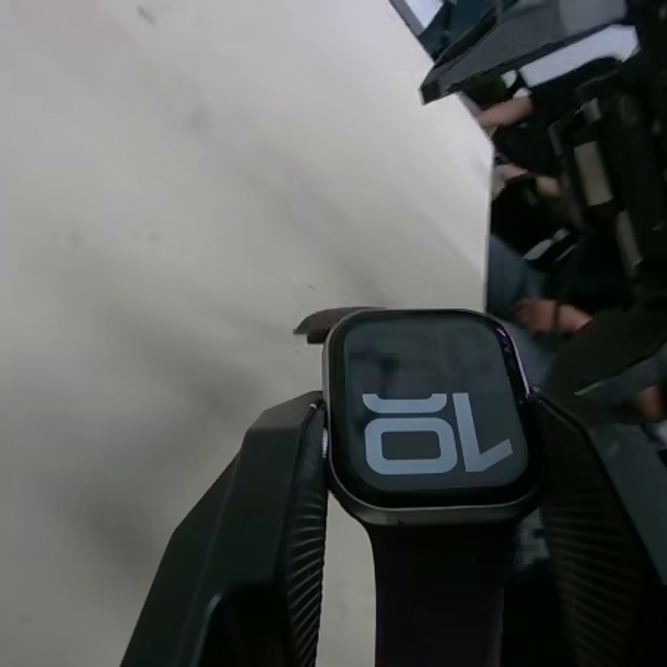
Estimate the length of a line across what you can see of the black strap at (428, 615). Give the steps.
Physical size ≈ 1.9 cm
Opposite edges: (376, 615), (501, 615)
Size in the image = 501 - 376 = 125 px
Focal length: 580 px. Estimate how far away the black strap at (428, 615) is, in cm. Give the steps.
Depth = focal length × physical size / size in the image = 580 × 1.9 / 125 = 8.8 cm
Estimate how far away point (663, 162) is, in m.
0.156
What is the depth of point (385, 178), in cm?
37.9
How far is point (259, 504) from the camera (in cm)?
6.6
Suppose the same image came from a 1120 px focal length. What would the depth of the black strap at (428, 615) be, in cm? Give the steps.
Depth = focal length × physical size / size in the image = 1120 × 1.9 / 125 = 17.0 cm
